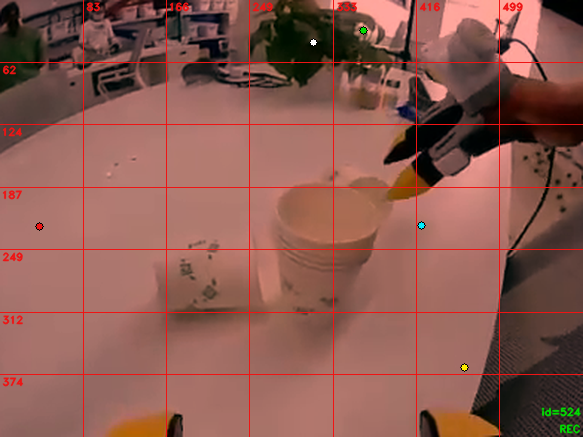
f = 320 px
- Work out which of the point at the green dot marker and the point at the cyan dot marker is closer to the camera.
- The point at the cyan dot marker.
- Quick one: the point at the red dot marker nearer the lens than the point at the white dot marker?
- Yes.
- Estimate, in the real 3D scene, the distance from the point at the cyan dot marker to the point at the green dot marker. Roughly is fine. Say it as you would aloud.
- Sixty-five centimetres.
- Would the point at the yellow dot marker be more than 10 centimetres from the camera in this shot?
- Yes.
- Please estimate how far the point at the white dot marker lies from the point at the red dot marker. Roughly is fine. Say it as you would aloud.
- Seventy-one centimetres.
